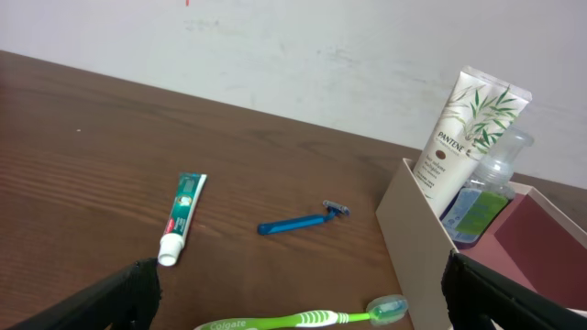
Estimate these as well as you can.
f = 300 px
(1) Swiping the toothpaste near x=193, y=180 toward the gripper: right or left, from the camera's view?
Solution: right
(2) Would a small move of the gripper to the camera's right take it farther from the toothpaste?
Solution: yes
